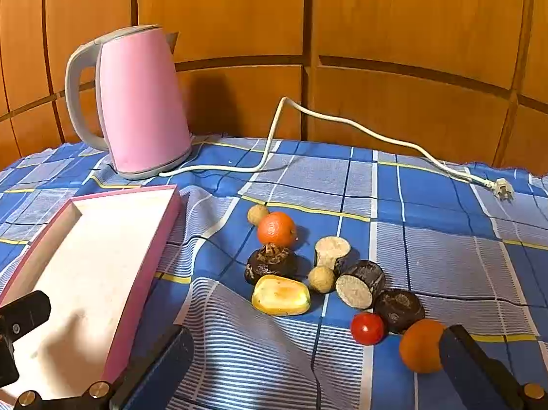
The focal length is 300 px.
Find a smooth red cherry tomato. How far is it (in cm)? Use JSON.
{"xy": [368, 328], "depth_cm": 21.5}
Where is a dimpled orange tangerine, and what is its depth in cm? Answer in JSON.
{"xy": [276, 230], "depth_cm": 28.4}
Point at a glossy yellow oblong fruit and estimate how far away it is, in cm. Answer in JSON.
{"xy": [281, 296], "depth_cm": 22.9}
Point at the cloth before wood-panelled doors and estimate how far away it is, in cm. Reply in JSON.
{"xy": [436, 226], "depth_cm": 35.3}
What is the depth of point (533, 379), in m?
0.185
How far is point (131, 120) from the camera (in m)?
0.358
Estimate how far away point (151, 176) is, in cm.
41.8
